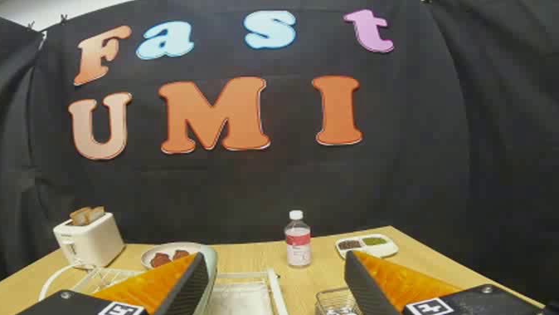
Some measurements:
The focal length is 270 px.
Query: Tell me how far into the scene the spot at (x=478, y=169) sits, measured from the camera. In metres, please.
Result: ~0.812 m
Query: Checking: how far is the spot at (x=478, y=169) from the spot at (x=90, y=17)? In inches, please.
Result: ~65.3 in
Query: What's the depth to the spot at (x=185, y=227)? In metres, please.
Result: ~0.830 m
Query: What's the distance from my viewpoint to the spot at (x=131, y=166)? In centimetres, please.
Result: ~81.2 cm
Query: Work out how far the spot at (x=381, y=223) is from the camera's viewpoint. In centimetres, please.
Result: ~87.4 cm
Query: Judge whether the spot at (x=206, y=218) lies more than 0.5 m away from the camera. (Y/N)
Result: Y
